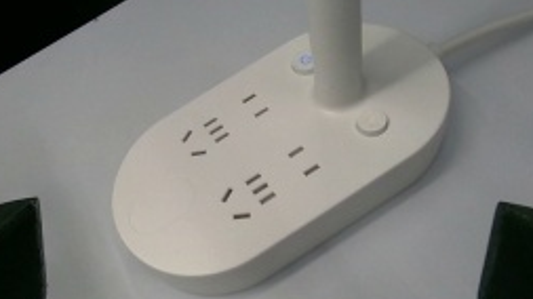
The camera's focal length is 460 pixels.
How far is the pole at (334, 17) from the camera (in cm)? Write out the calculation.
Actual size ~ 2.1 cm
Edge pixels: (310, 18), (360, 16)
Size in pixels = sqrt((360 - 310)**2 + (18 - 16)**2) = 50 px
Depth = focal length * actual size / size in pixels = 460 * 2.1 / 50 = 19.3 cm
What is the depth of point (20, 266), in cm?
8.2
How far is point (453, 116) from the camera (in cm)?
24.2
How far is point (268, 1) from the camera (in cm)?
33.2
